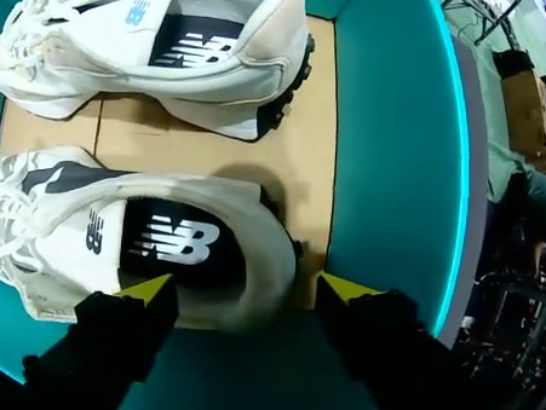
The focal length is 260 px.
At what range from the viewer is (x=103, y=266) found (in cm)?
10.4

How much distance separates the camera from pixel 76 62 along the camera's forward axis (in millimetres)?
80

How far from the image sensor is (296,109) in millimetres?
209

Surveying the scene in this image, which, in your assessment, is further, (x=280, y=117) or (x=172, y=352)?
(x=280, y=117)

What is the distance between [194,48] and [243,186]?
0.108 metres

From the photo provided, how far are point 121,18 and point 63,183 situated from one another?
0.103m

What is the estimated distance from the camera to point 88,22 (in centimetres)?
10.0

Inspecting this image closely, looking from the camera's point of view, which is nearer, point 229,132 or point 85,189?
point 85,189

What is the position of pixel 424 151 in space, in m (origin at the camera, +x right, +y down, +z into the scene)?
(0.078, -0.025, 0.114)

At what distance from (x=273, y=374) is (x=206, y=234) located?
0.097m

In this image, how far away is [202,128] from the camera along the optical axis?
19.4 cm

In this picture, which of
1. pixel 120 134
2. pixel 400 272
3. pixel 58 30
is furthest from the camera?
pixel 120 134

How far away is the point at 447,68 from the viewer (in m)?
0.089

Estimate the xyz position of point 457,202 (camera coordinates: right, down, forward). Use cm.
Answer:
(8.1, 0.1, 9.2)

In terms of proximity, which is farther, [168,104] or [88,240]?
[168,104]

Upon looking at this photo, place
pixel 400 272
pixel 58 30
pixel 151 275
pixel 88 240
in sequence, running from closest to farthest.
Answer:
1. pixel 58 30
2. pixel 88 240
3. pixel 400 272
4. pixel 151 275

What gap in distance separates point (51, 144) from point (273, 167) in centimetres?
20.6

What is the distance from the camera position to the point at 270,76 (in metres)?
0.118

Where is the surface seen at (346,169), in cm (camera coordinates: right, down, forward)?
(6.0, -2.8, 20.2)

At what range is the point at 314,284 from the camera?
22.3 cm

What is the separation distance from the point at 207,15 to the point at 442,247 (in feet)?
0.657

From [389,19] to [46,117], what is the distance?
0.297 m

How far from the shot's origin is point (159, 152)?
0.621ft
